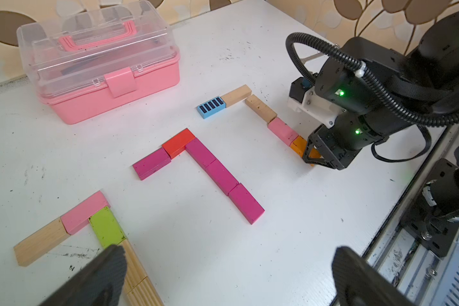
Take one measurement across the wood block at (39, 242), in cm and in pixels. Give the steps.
Actual size ≈ 3.3 cm
Edges: (33, 233), (46, 252)
Size in pixels = sqrt((46 - 33)^2 + (252 - 233)^2) = 23 px
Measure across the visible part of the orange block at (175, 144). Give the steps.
Actual size ≈ 5.8 cm
Edges: (166, 152), (191, 132)
Size in pixels = sqrt((191 - 166)^2 + (152 - 132)^2) = 32 px
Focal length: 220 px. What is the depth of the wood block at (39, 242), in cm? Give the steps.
Depth = focal length * actual size / size in pixels = 220 * 3.3 / 23 = 31.6 cm
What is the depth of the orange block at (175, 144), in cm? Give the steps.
Depth = focal length * actual size / size in pixels = 220 * 5.8 / 32 = 39.9 cm
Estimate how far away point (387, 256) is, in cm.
33.4
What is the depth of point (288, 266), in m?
0.318
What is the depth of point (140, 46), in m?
0.402
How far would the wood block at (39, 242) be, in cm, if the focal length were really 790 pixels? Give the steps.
Depth = focal length * actual size / size in pixels = 790 * 3.3 / 23 = 113.3 cm
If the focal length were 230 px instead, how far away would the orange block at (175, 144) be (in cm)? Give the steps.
Depth = focal length * actual size / size in pixels = 230 * 5.8 / 32 = 41.7 cm
